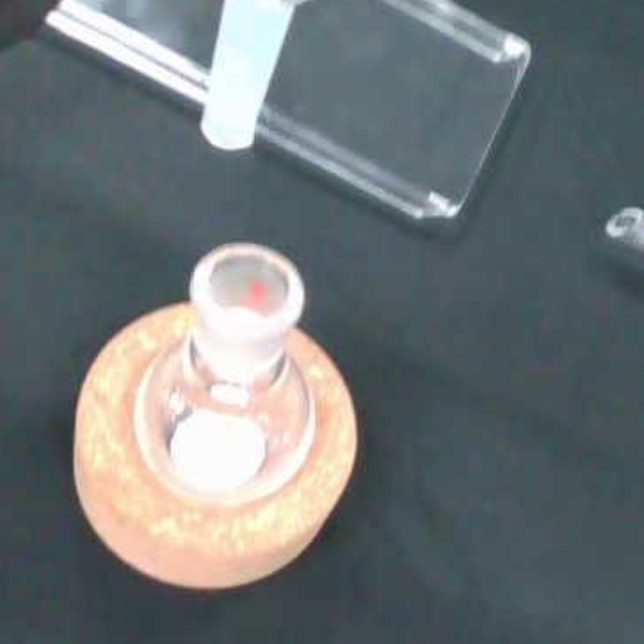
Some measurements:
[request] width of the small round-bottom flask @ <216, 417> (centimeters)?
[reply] Somewhere near 8.3 cm.
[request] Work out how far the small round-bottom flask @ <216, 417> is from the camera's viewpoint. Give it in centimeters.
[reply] It's roughly 29.8 cm from the lens.
